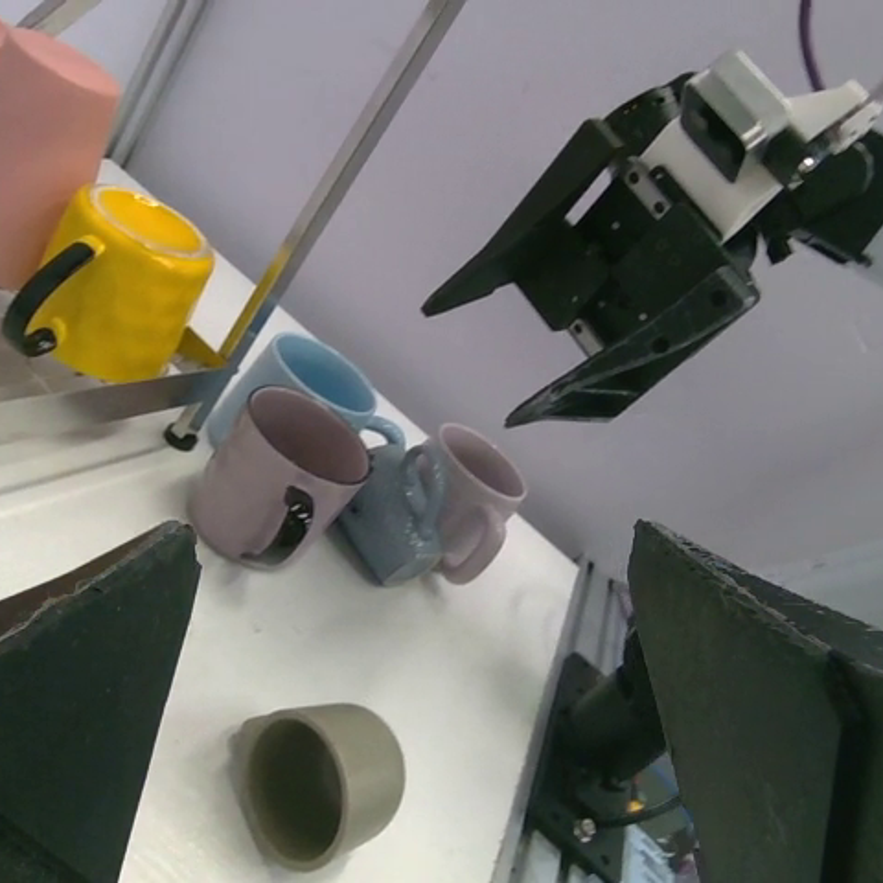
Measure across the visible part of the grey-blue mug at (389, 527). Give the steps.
True size ≈ 10.1 cm
Edges: (385, 583), (396, 444)
Apparent size = √((396 − 385)² + (583 − 444)²) = 139 px
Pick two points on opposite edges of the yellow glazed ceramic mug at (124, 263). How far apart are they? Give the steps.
True size ≈ 10.9 cm
Edges: (74, 366), (156, 201)
Apparent size = √((156 − 74)² + (366 − 201)²) = 184 px
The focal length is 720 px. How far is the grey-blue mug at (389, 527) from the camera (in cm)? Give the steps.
Depth = focal length × true size / apparent size = 720 × 10.1 / 139 = 52.3 cm
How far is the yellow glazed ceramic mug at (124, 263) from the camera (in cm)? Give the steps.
Depth = focal length × true size / apparent size = 720 × 10.9 / 184 = 42.7 cm
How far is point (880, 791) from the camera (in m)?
0.068
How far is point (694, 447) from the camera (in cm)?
74.3
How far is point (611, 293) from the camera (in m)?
0.385
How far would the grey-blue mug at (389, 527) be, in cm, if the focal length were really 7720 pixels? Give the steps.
Depth = focal length × true size / apparent size = 7720 × 10.1 / 139 = 560.9 cm
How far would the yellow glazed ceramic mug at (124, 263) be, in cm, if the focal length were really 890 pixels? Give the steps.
Depth = focal length × true size / apparent size = 890 × 10.9 / 184 = 52.7 cm
